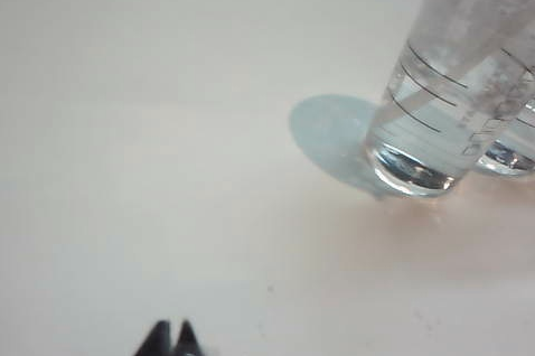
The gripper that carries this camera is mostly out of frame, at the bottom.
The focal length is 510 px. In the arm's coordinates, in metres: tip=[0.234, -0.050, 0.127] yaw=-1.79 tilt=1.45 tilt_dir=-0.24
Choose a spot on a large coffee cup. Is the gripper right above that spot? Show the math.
Large coffee cup: pixel (460, 69)
Where the gripper would land: below the image
Offset right in the image: about 0.124 m
Offset up in the image: about 0.163 m
Image right, in the arm's axes = (cos(yaw), sin(yaw)) = (cos(-1.79), sin(-1.79)) = (-0.217, -0.976)
Image up, in the arm's axes = (-sin(yaw), cos(yaw)) = (0.976, -0.217)
Move = offset right * image right + offset up * image up = 0.124 * (-0.217, -0.976) + 0.163 * (0.976, -0.217) = (0.132, -0.156) m
New position = tip + move = (0.234, -0.050) + (0.132, -0.156) = (0.366, -0.206) m
Distance to move = sqrt(0.132^2 + (-0.156)^2) = 0.204 m
Lined up (within 0.02 m)? 0.204 >= 0.02, so no
